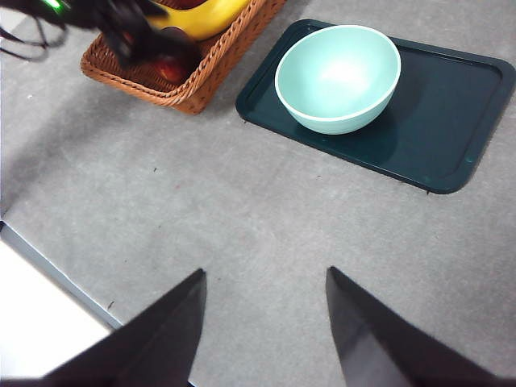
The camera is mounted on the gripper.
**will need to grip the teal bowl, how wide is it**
121 millimetres

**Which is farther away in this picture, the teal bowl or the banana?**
the banana

